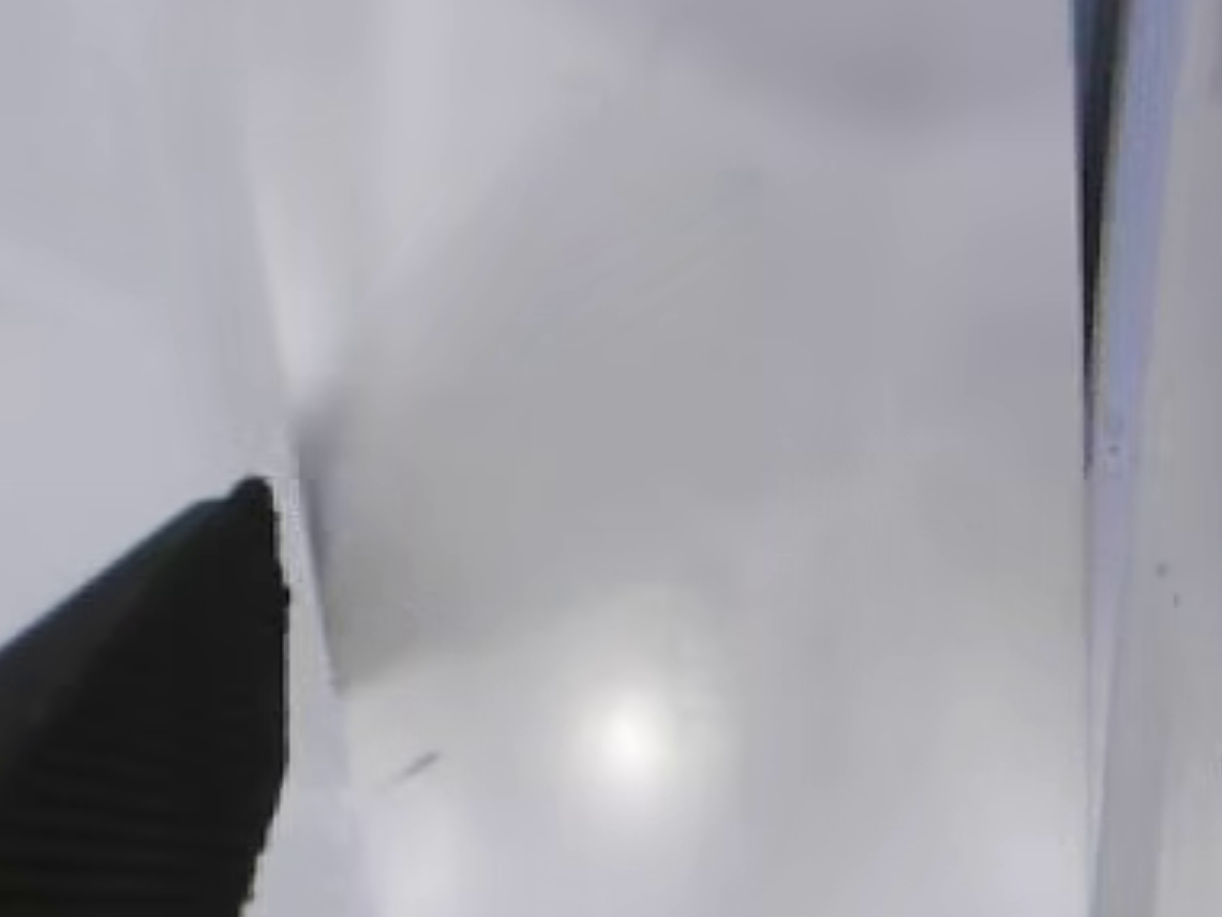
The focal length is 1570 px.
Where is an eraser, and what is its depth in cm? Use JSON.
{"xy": [670, 361], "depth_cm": 12.3}
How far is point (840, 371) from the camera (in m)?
0.12
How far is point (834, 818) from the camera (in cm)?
13.7
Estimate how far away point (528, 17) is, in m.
0.12
